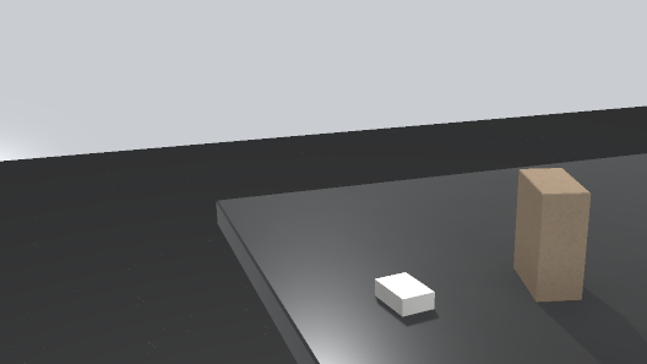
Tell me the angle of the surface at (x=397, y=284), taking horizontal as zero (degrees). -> 0°
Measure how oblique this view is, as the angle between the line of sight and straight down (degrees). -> 74°
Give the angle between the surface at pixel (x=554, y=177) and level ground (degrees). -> 0°
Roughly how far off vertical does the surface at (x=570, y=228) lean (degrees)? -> 0°
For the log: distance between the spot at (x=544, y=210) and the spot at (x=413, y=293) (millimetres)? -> 120 millimeters
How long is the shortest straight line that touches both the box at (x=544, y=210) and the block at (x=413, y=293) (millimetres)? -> 83 millimeters
